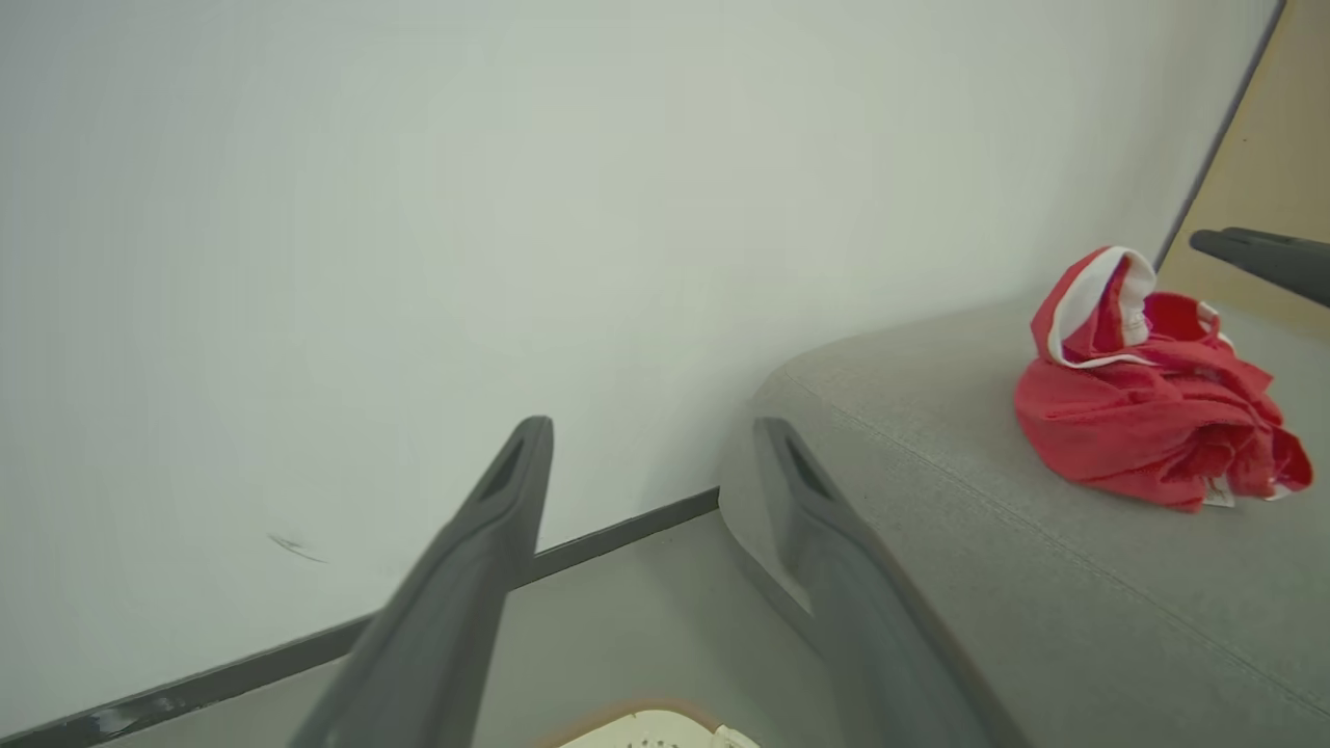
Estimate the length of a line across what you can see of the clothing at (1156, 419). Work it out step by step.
Real span ~ 13.9 cm
Opposite edges: (1103, 490), (1222, 333)
Span in pixels = sqrt((1222 - 1103)**2 + (490 - 333)**2) = 197 px
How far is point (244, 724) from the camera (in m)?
0.470
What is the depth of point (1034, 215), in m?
0.925
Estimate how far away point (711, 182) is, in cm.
53.6
